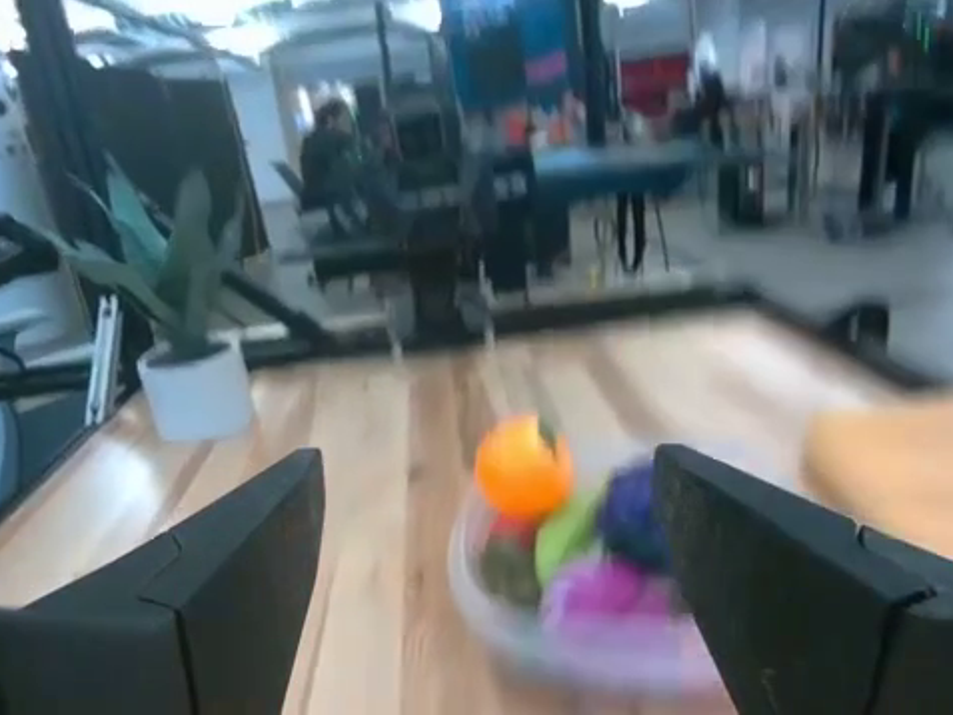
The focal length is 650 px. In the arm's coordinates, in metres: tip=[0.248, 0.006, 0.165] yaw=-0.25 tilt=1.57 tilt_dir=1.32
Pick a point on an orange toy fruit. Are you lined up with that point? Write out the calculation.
Orange toy fruit: pixel (520, 458)
Going straight down, the gripper lands: below the picture
Offset right in the picture ~ 0.027 m
Offset up in the picture ~ 0.211 m
Picture right, in the arm's axes = (cos(yaw), sin(yaw)) = (cos(-0.25), sin(-0.25)) = (0.969, -0.247)
Picture up, in the arm's axes = (-sin(yaw), cos(yaw)) = (0.247, 0.969)
Move = offset right * picture right + offset up * picture up = 0.027 * (0.969, -0.247) + 0.211 * (0.247, 0.969) = (0.078, 0.198) m
Goal = tip + move = (0.248, 0.006) + (0.078, 0.198) = (0.326, 0.204) m
Distance to move = sqrt(0.078**2 + 0.198**2) = 0.213 m
Lined up (within 0.02 m)? 0.213 >= 0.02, so no
